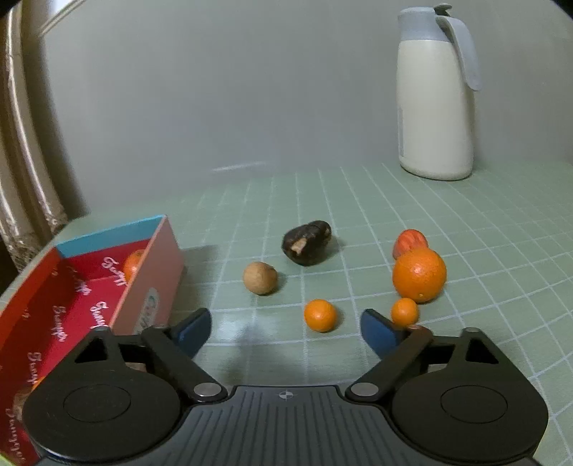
**Tell me the width of the small orange seen at 319,311 in the real world.**
2.1 centimeters

**Is the box seen at 76,290 or the small orange seen at 319,311 the nearer one?**
the small orange

**What's the distance between the small orange seen at 319,311 and the dark fruit seen at 305,243?**
6.8 centimeters

